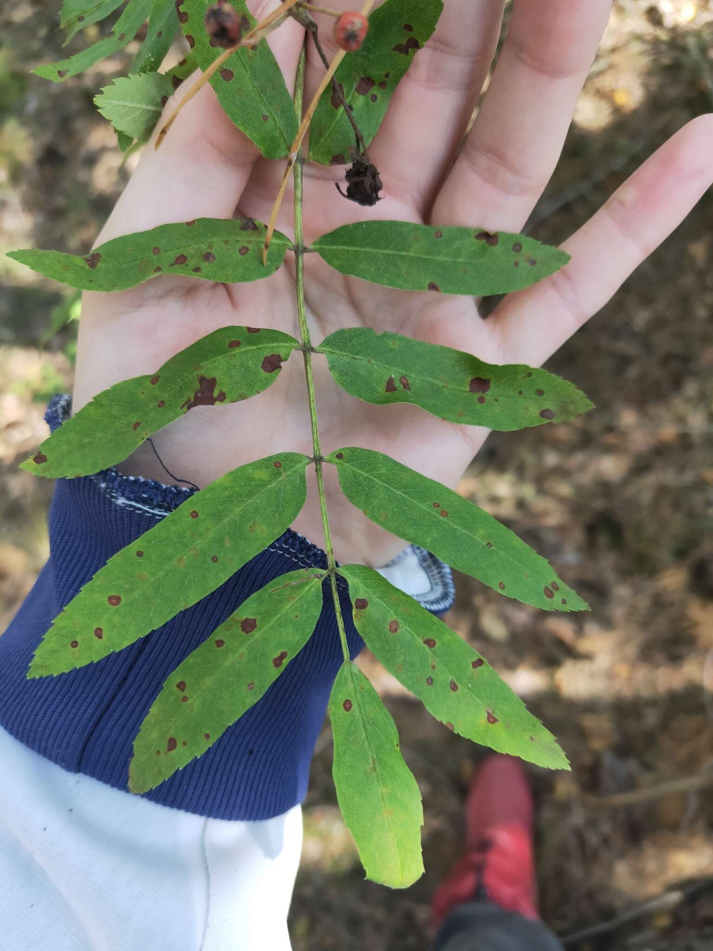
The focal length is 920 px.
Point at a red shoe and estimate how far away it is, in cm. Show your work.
Location: (494, 843)
Opposite edges: (485, 899), (509, 758)
Size in pixels = √((509 - 485)² + (899 - 758)²) = 143 px
True size ≈ 15.0 cm
Depth = focal length · true size / size in pixels = 920 · 15.0 / 143 = 96.5 cm
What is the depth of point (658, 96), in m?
0.951
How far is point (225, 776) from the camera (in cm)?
62.2
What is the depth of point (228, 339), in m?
0.524
